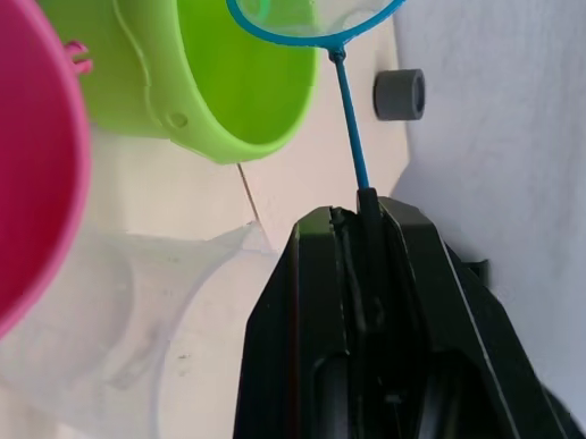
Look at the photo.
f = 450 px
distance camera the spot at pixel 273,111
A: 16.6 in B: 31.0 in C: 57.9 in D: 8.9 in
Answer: D
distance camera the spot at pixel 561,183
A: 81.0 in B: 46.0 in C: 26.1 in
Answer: C
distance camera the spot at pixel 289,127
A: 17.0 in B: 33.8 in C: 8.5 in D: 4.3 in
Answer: C
